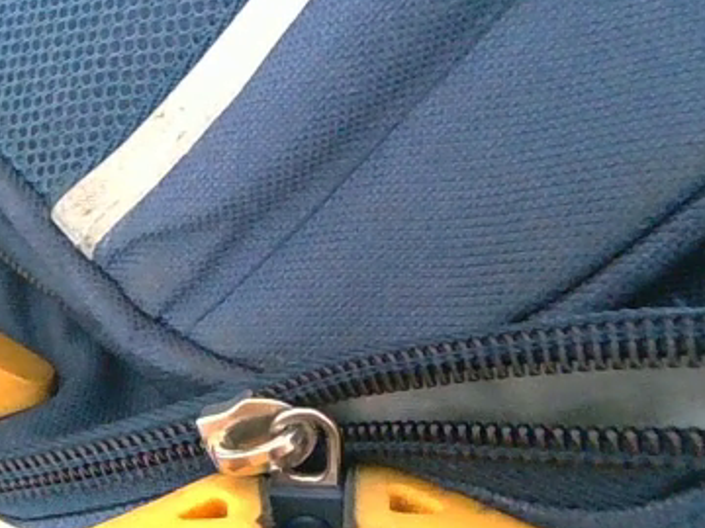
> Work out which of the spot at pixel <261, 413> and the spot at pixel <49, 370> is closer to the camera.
Pretty sure it's the spot at pixel <261, 413>.
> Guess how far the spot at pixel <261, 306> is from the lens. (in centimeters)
About 9.6 cm.
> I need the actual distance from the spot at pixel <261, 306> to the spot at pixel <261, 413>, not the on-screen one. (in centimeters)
Best guess: 1.5 cm.
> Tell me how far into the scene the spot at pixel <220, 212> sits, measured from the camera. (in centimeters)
Roughly 9.4 cm from the viewpoint.
